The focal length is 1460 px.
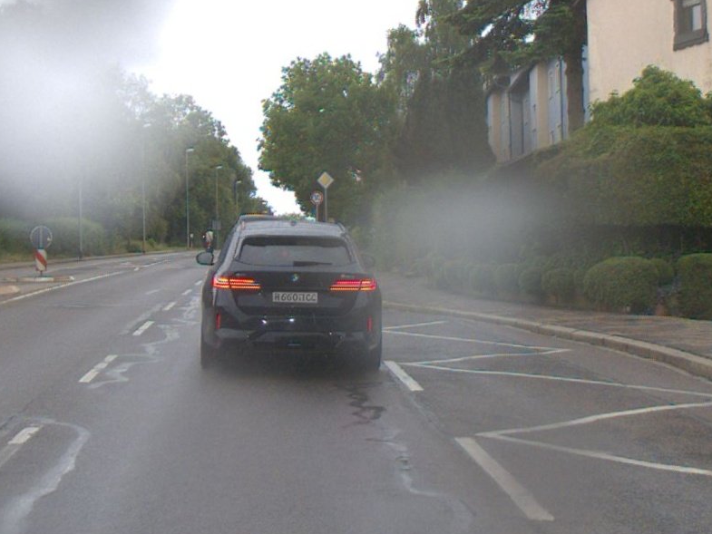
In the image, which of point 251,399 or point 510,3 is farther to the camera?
point 510,3

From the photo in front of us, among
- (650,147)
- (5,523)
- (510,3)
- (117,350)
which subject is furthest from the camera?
(510,3)

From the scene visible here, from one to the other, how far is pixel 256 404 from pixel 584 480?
5544 mm

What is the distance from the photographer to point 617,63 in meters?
33.8

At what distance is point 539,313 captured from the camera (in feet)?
76.2

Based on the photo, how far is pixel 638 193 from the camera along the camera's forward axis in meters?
24.3

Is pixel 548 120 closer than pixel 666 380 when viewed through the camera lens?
No

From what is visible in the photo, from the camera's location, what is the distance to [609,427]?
11.0 m

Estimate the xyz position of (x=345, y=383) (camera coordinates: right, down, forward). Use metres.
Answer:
(-0.11, 1.08, 14.20)

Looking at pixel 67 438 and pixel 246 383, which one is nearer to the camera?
pixel 67 438

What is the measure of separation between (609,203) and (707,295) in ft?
6.93

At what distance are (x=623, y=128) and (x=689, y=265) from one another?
10.2 ft

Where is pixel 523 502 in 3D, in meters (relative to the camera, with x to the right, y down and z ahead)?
(0.91, 1.21, 8.03)

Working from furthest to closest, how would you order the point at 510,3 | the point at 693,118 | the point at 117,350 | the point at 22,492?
the point at 510,3, the point at 693,118, the point at 117,350, the point at 22,492

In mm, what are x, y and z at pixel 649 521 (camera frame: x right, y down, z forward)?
(1512, 1250, 7683)

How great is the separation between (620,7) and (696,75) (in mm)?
3229

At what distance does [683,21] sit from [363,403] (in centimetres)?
2001

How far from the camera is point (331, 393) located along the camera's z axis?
14.2m

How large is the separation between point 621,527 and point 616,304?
56.0ft

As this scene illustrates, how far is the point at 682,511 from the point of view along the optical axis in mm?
8030

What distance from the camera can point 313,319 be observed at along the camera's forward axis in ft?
46.5

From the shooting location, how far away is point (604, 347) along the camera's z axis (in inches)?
728

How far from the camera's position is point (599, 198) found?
2471 cm
